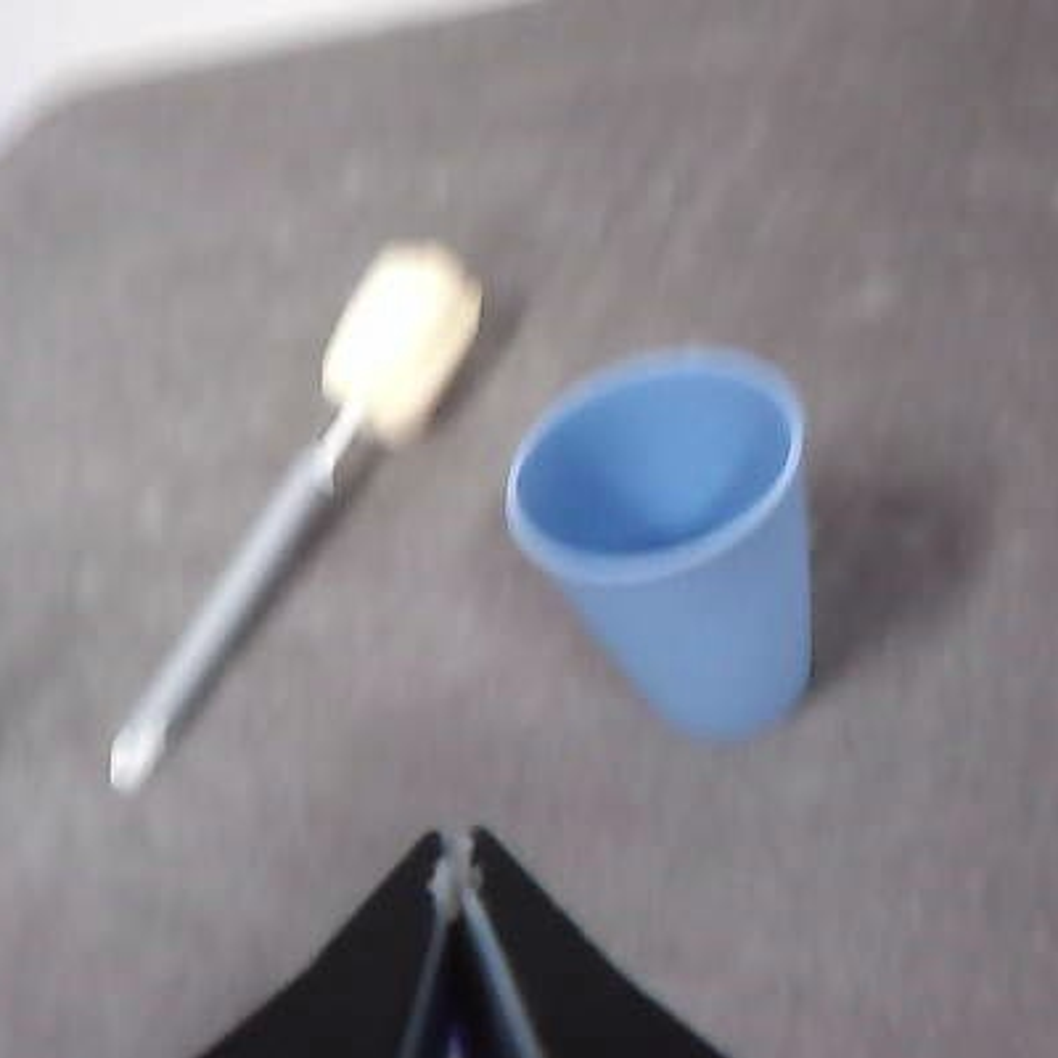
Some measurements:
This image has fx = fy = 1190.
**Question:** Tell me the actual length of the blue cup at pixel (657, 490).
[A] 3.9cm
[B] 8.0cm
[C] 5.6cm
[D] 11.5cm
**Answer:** [D] 11.5cm

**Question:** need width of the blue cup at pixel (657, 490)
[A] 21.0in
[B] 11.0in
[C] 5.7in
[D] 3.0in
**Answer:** [D] 3.0in

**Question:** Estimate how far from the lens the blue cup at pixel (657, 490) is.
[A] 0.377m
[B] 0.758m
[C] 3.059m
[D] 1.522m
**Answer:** [A] 0.377m

